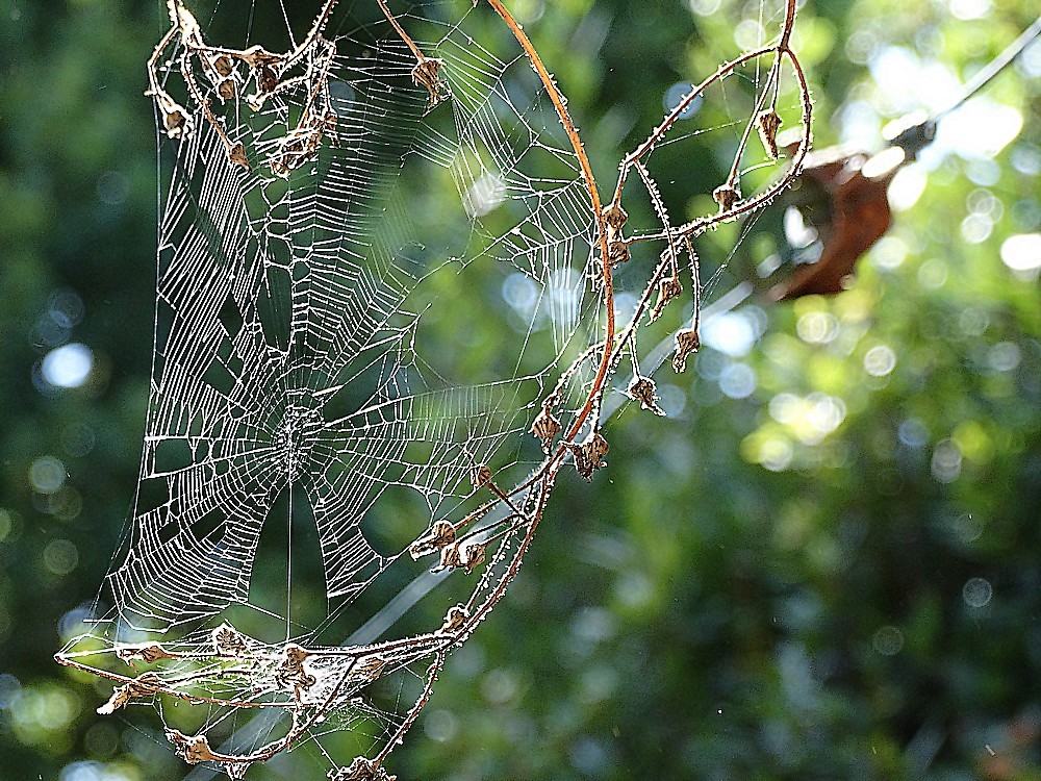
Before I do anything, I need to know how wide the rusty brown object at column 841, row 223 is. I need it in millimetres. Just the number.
30

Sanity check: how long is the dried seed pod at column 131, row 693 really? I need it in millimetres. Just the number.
16

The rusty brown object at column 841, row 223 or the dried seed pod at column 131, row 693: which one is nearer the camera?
dried seed pod

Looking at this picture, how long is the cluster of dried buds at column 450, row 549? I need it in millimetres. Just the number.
16

